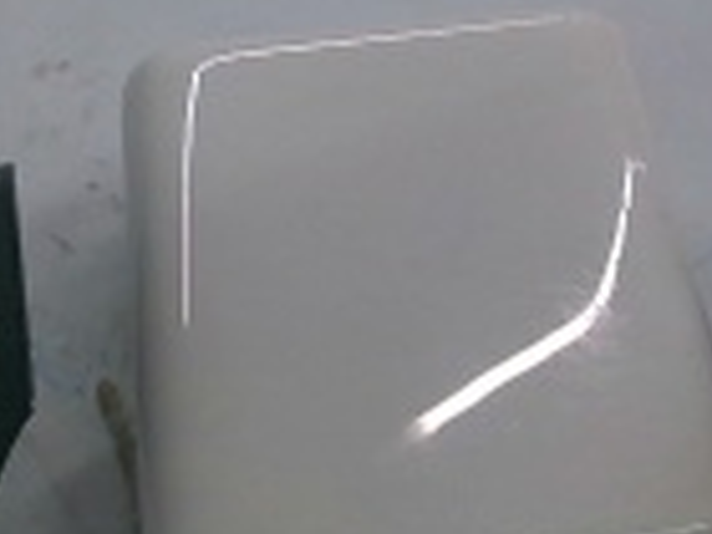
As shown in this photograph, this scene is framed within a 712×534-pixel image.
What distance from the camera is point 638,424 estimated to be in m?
0.089

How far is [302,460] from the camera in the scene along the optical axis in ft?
0.290

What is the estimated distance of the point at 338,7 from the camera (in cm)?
13.5

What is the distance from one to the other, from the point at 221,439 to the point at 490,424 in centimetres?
2.2

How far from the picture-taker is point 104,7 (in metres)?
0.134

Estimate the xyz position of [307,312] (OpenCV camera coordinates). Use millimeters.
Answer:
(-4, 4, 93)

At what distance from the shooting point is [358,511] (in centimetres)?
8.7

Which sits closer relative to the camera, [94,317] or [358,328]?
[358,328]

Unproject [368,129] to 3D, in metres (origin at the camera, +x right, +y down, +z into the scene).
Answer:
(0.001, -0.013, 0.100)

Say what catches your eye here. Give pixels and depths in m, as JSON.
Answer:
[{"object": "white plug adapter", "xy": [424, 317], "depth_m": 0.093}]

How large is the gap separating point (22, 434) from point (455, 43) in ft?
0.190

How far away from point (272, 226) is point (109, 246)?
0.031m

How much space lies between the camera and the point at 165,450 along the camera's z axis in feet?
0.293

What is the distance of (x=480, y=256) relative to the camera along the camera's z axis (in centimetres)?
9.6

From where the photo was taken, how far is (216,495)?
0.087 m

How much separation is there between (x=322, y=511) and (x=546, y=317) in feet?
0.081
